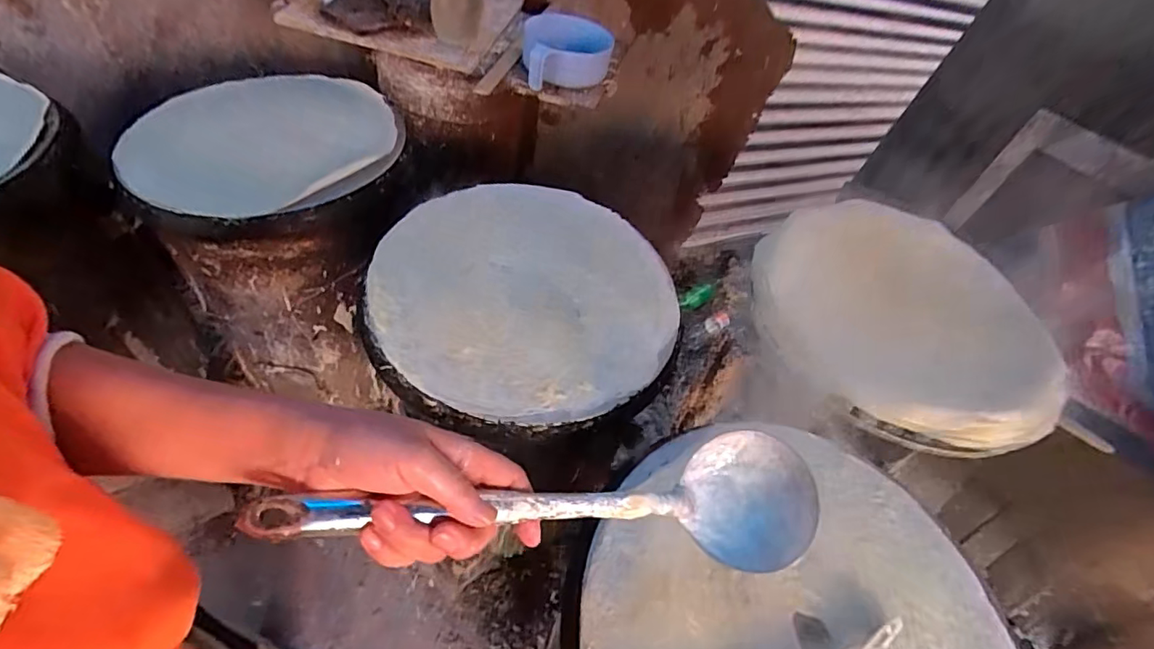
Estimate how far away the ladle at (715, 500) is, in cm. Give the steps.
Endpoints: (258, 500), (814, 540)
True size: about 35.0 cm
Size in the image = sqrt((814 - 258)^2 + (540 - 500)^2) = 557 px
Focal length: about 540 px
Depth = focal length * true size / size in the image = 540 * 35.0 / 557 = 33.9 cm
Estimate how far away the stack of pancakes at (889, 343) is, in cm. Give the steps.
Endpoints: (779, 225), (1043, 438)
True size: about 41.7 cm
Size in the image = sqrt((1043 - 779)^2 + (438 - 225)^2) = 339 px
Depth = focal length * true size / size in the image = 540 * 41.7 / 339 = 66.4 cm
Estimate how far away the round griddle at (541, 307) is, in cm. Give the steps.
Endpoints: (363, 307), (679, 309)
True size: about 38.7 cm
Size in the image = sqrt((679 - 363)^2 + (309 - 307)^2) = 316 px
Depth = focal length * true size / size in the image = 540 * 38.7 / 316 = 66.1 cm
